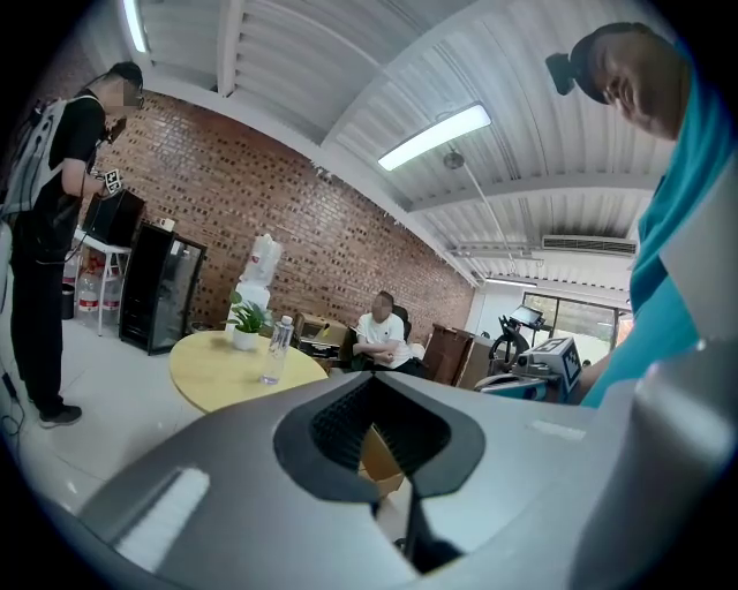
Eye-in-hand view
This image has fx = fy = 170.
Estimate the depth separation of the surface at column 393, row 251 relative to the surface at column 337, row 241.
A: 1.13 m
B: 0.68 m
C: 1.89 m
Answer:
B
Along the viewing direction, how far away is the surface at column 339, row 240?
A: 4.55 m
B: 2.60 m
Answer:
B
Compared with the surface at column 394, row 255, is the surface at column 218, row 224 farther from the camera?
A: No
B: Yes
Answer:
A
How far back from the lens is the surface at column 323, row 136?
A: 2.11 m
B: 0.56 m
C: 1.36 m
D: 0.87 m
Answer:
A
The surface at column 339, row 240 is how far from the surface at column 394, row 255?
A: 2.00 m
B: 3.40 m
C: 1.17 m
Answer:
C
How far into the scene is the surface at column 446, row 171, counting from the camera?
A: 1.45 m
B: 3.45 m
C: 5.32 m
D: 2.24 m
Answer:
D
What is the Euclidean distance between the surface at column 323, row 136 and the surface at column 218, row 224?
A: 2.00 m
B: 1.43 m
C: 2.81 m
Answer:
A
